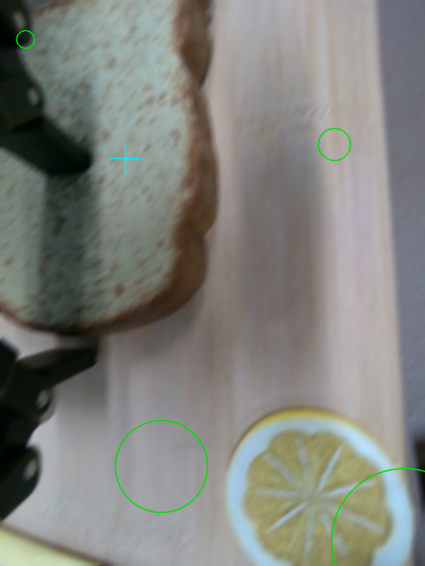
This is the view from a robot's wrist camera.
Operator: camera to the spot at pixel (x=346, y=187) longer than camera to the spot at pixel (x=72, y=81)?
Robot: no
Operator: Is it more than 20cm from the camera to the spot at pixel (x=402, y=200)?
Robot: no
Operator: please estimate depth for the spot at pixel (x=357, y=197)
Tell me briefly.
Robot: It's roughly 11.9cm from the lens.
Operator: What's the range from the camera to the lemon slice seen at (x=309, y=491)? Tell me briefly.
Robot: 11.2cm or so.
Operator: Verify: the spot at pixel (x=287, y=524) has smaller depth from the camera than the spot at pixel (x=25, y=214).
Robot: yes
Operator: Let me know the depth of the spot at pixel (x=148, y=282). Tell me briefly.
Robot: 12.2cm or so.
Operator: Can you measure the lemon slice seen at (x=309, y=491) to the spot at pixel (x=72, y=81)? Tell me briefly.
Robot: About 18.3cm.
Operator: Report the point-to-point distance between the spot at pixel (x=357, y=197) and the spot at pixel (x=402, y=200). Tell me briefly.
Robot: It's about 1.6cm.
